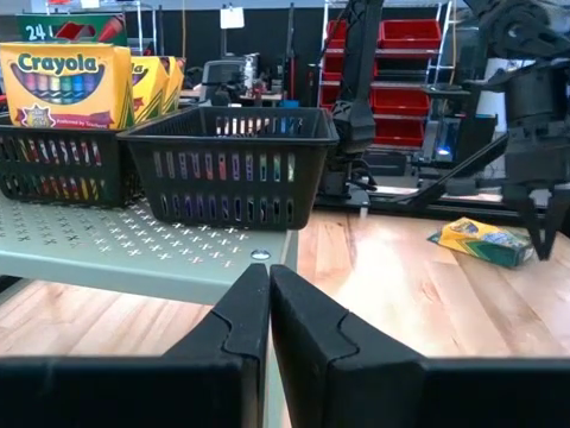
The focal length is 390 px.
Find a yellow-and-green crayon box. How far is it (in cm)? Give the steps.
Location: (67, 77)
Edge pixels: (5, 86), (131, 86)
Apparent size = 131 - 5 = 126 px
Actual size ~ 7.7 cm
Depth = focal length * actual size / apparent size = 390 * 7.7 / 126 = 23.8 cm
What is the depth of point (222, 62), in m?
3.106
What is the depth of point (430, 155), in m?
3.606
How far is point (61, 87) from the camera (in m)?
0.231
